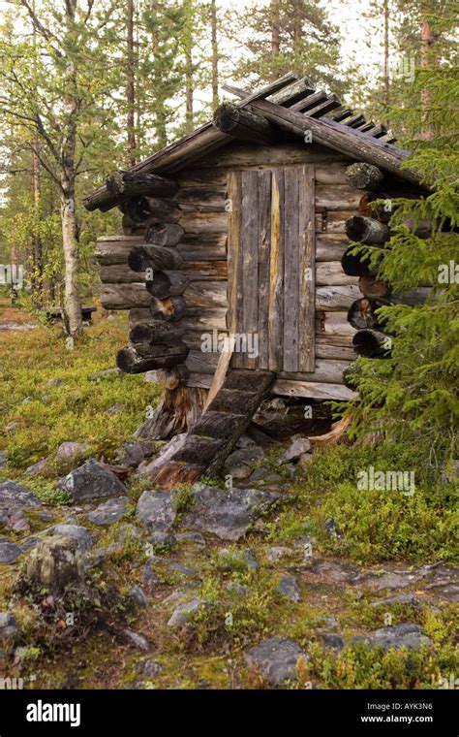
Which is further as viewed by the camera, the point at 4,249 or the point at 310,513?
the point at 4,249

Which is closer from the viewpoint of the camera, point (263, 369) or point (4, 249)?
point (263, 369)

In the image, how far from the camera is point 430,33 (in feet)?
61.5

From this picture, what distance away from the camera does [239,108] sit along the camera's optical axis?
27.0 ft

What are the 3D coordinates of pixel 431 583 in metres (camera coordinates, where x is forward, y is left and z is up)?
(5.52, -1.80, -1.91)

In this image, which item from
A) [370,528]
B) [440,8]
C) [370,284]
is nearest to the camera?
[370,528]

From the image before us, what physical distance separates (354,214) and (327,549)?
473cm

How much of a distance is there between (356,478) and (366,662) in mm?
3384

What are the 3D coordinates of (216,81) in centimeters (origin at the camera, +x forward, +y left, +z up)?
(2742, 58, 1264)

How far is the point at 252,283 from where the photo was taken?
9648 millimetres

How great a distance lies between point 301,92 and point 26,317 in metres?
19.8

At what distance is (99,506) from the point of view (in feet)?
25.8

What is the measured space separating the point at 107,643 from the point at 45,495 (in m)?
3.81

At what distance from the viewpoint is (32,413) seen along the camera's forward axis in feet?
37.4

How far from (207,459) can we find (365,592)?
3.29m

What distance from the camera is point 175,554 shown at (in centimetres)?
643

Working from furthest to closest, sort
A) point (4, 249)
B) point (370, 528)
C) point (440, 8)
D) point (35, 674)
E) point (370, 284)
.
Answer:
point (4, 249) → point (440, 8) → point (370, 284) → point (370, 528) → point (35, 674)

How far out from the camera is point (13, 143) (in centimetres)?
3522

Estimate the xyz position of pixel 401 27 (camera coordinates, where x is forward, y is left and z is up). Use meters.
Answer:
(23.70, -6.56, 13.00)

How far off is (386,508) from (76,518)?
3.62 metres

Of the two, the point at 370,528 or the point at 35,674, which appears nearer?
the point at 35,674

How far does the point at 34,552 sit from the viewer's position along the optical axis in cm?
496

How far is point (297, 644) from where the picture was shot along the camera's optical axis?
4.63 metres
